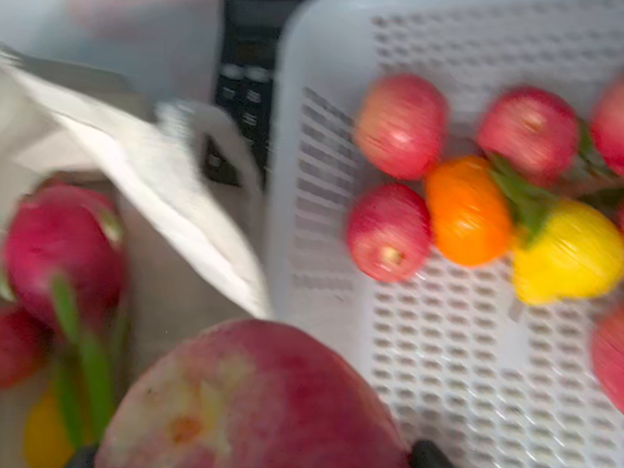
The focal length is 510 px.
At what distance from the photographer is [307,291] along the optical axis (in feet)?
1.015

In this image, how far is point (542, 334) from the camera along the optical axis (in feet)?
1.147

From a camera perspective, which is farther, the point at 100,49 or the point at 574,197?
the point at 100,49

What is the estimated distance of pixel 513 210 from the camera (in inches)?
12.06

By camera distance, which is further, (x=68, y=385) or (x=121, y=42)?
(x=121, y=42)

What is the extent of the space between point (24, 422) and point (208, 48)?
0.316 meters

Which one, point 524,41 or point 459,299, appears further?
point 459,299

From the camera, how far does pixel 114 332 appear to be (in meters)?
0.368

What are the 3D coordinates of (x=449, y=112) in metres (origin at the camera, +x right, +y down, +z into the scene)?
(0.091, -0.078, 0.355)

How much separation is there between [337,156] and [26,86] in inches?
7.63

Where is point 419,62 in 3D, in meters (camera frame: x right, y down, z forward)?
(0.068, -0.104, 0.331)

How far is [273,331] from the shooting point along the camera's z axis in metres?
0.096

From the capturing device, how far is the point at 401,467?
0.298 feet

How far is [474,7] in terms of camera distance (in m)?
0.285

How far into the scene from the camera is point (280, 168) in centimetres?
29.2

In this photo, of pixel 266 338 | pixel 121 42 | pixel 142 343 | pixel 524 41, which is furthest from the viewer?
pixel 121 42

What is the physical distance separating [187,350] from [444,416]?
300 mm

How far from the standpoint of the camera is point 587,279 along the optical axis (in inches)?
11.96

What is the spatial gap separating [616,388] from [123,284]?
0.310 m

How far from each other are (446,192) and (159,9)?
11.97 inches

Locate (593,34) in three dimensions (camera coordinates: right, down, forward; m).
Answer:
(0.154, -0.105, 0.297)

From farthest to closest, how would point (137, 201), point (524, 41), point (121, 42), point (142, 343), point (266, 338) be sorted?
point (121, 42) → point (142, 343) → point (524, 41) → point (137, 201) → point (266, 338)

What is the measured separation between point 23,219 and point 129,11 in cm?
21.6
